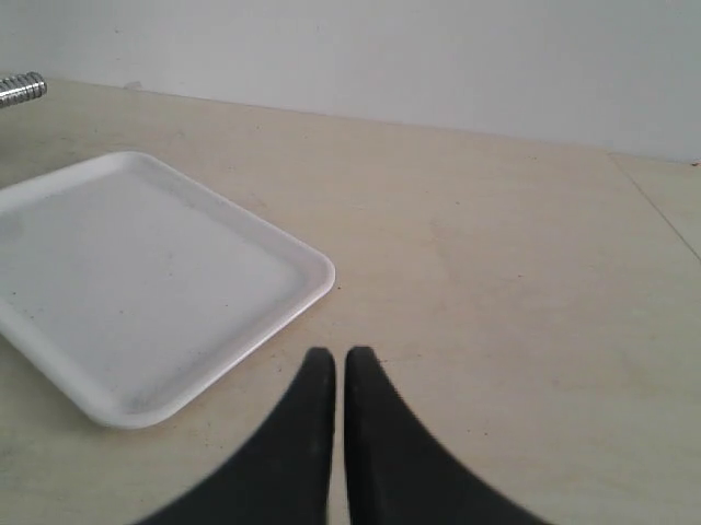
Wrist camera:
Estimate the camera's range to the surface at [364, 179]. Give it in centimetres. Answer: 54.8
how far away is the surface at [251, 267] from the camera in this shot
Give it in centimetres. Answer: 41.2
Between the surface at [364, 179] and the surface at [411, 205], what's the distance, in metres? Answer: 0.062
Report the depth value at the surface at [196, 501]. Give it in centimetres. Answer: 6.6
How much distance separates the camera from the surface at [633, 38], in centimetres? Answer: 59.3
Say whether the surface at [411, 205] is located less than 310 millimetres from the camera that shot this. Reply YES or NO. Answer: NO
